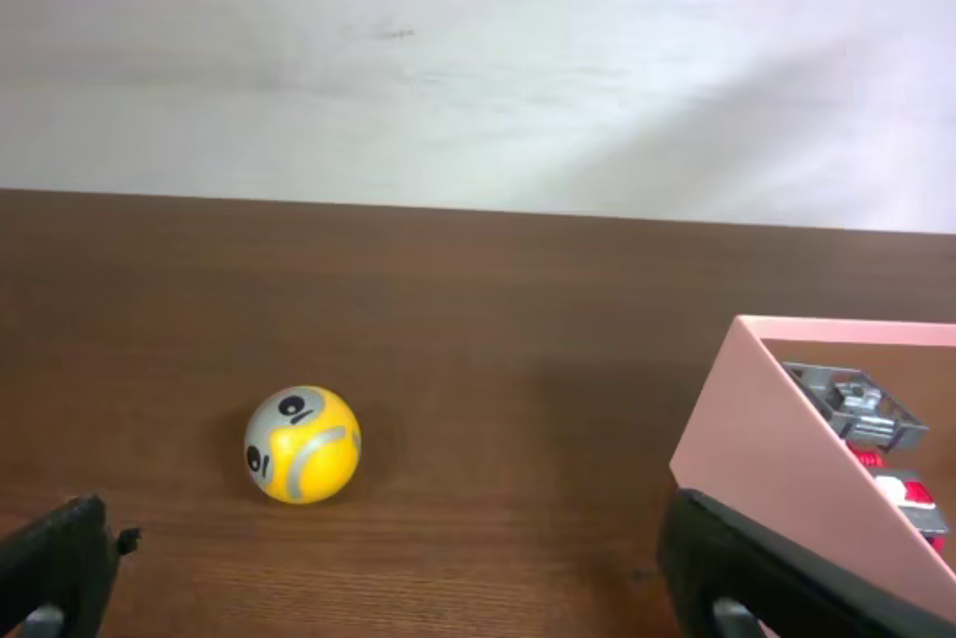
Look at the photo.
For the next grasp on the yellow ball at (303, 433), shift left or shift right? left
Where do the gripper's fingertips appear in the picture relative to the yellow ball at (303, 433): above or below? below
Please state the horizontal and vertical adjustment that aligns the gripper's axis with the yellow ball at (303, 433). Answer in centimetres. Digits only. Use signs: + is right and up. (-4.3, -9.7)
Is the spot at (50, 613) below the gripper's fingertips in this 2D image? yes
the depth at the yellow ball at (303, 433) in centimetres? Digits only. 27.4
